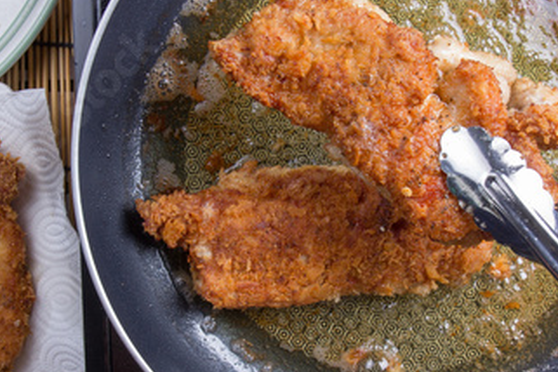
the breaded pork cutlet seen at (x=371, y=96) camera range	0.385 m
